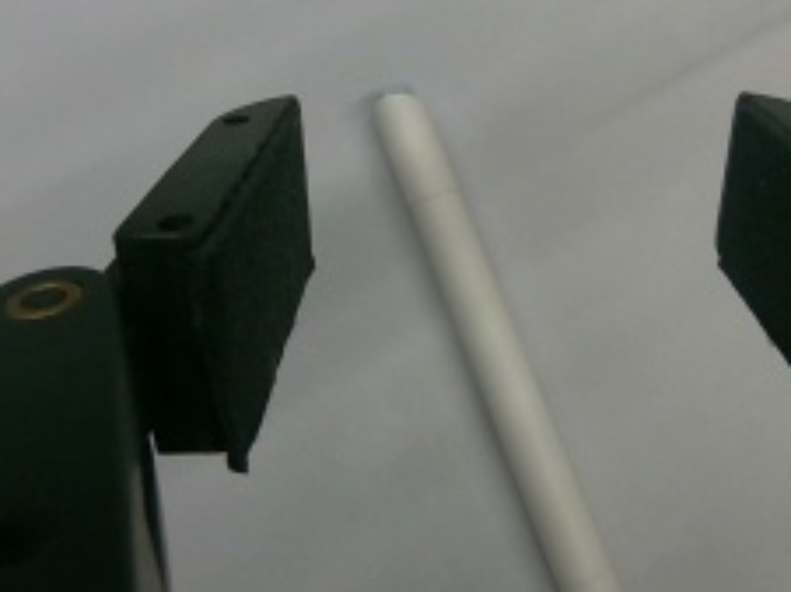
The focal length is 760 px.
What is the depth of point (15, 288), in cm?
7.5
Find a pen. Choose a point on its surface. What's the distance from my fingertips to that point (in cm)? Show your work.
Where the fingertips would meet: pixel (498, 153), depth: about 10.8 cm
Pen: pixel (477, 334), depth: about 17.9 cm
Ahead = object depth - fingertip depth = 17.9 - 10.8 = 7.1 cm
Right of the fingertips: about -0.2 cm
Down from the fingertips: about 3.9 cm
Distance = sqrt(ahead^2 + right^2 + down^2) = sqrt(7.1^2 + (-0.2)^2 + 3.9^2) = 8.1 cm
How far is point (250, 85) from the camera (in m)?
0.190
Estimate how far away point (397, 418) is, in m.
0.179
